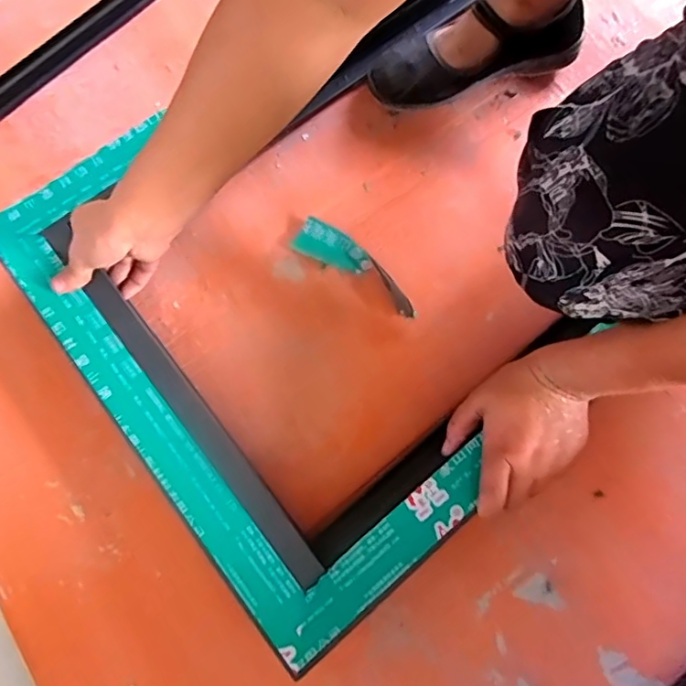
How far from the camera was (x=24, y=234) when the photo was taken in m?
0.496

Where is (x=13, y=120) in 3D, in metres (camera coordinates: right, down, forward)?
(-0.384, -0.260, 0.596)

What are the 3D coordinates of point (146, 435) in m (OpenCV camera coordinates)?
(-0.169, 0.078, 0.467)

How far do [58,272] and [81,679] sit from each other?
0.359 meters

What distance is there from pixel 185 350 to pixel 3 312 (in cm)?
19.9

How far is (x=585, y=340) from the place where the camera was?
422 millimetres

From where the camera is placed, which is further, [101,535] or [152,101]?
[152,101]

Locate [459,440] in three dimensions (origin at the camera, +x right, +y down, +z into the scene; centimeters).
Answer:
(10.1, 8.3, 49.1)

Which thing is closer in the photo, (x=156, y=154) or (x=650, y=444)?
(x=156, y=154)

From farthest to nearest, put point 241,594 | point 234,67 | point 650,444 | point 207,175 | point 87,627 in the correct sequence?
point 650,444, point 87,627, point 241,594, point 207,175, point 234,67

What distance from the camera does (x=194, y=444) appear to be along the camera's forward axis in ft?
1.541

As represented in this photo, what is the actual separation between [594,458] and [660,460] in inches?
2.60

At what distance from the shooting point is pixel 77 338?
1.577ft

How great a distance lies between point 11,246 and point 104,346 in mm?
136

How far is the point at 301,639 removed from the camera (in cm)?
44.8

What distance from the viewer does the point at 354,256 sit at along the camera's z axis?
1.873 ft

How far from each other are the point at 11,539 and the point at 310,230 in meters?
0.411

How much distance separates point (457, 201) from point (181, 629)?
50.6 cm

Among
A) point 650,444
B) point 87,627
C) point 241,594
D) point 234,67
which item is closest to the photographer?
point 234,67

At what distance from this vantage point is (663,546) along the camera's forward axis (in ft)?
1.786

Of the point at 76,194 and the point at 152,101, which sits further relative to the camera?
the point at 152,101

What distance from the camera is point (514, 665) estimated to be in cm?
50.8

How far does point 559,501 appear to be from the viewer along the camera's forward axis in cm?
53.8
